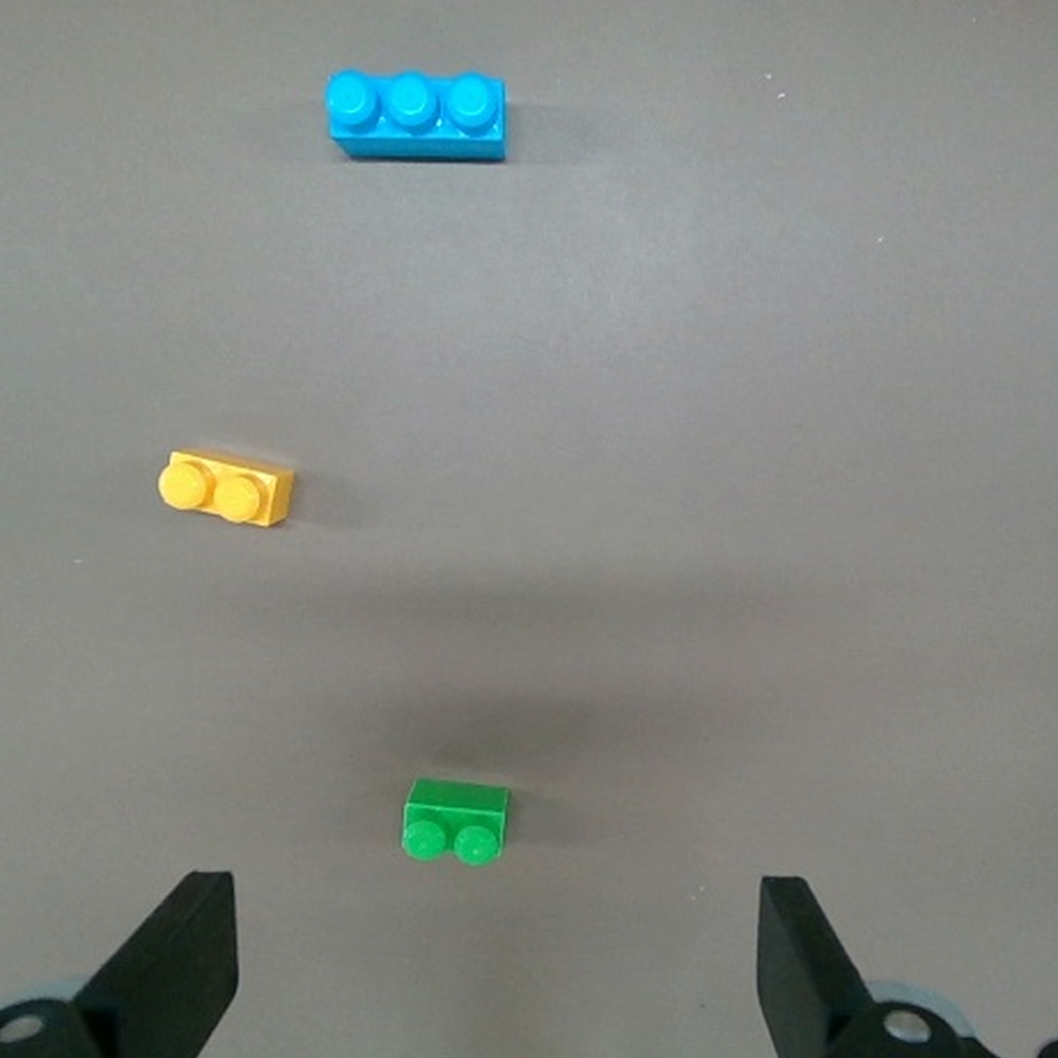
what length is the yellow block
Measure in m. Return JSON.

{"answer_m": 0.074}

How broad is the yellow block in m? Return JSON.

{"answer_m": 0.038}

Checking: how far is the blue three-stud brick located at <416, 115> from my camera right now in m? Return JSON.

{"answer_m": 0.469}

Quick one: depth of the yellow block in m? Return JSON.

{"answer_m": 0.509}

Check whether the green two-stud brick located at <455, 820> measures more than 0.03 metres from side to side. Return JSON.

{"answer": true}

